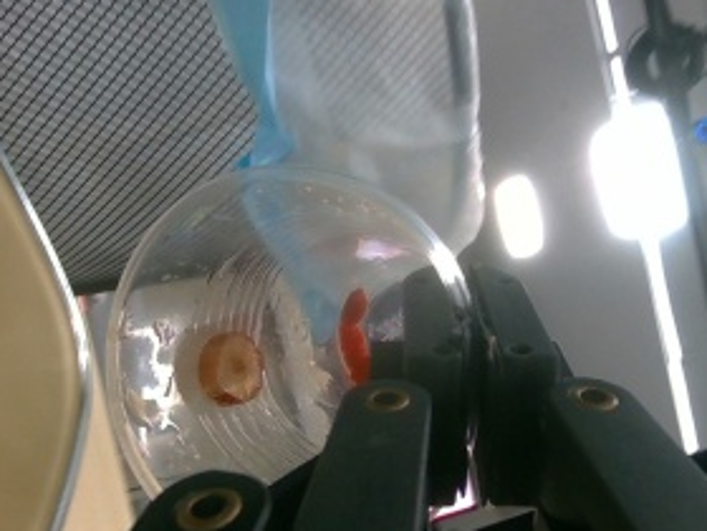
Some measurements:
### Tell me the distance from the viewpoint to the cup @ column 170, row 279. I need it in millimetres. Tell me briefly.
Approximately 146 mm.

### Tell me the distance from the viewpoint to the point at column 700, row 415. I need it in millimetres. Tell me briefly.
Approximately 2506 mm.

### Tell me the distance from the viewpoint to the point at column 438, row 276. I need it in millimetres. Tell me briefly.
Approximately 108 mm.

### Tell me the distance from the viewpoint to the point at column 551, row 115. I need it in millimetres. Tell me briefly.
Approximately 2416 mm.

### Tell me the distance from the viewpoint to the point at column 698, row 413. I need it in millimetres. Tell me briefly.
Approximately 2503 mm.

### Tell me the distance from the viewpoint to the point at column 422, row 388. I need it in millimetres. Tell me briefly.
Approximately 78 mm.

